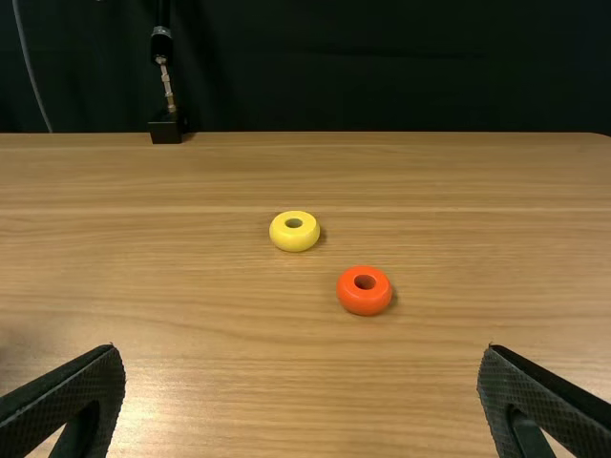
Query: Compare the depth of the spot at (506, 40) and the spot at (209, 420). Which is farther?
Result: spot at (506, 40)
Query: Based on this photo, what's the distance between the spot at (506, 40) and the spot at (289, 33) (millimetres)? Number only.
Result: 361
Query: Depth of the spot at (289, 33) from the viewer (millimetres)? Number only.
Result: 629
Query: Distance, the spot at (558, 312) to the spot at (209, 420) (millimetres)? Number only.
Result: 274
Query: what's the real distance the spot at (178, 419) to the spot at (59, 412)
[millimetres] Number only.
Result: 179
